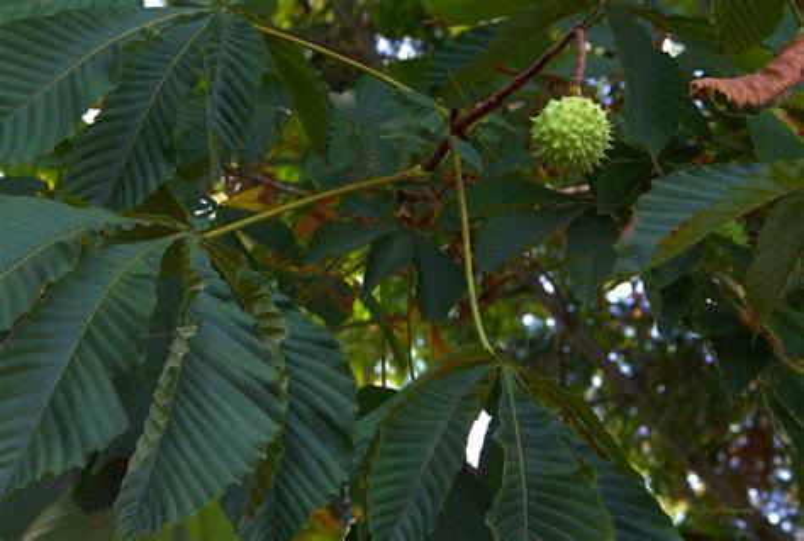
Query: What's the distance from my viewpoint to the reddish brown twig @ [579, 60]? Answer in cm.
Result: Approximately 122.1 cm.
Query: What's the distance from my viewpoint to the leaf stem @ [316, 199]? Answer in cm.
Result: Approximately 122.7 cm.
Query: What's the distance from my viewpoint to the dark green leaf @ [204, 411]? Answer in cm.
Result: Approximately 98.3 cm.
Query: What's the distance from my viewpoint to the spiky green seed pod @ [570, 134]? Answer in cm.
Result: Approximately 123.8 cm.
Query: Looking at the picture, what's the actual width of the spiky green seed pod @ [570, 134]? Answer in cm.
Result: My estimate is 5.0 cm.
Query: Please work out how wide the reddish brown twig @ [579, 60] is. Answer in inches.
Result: 0.2 in wide.
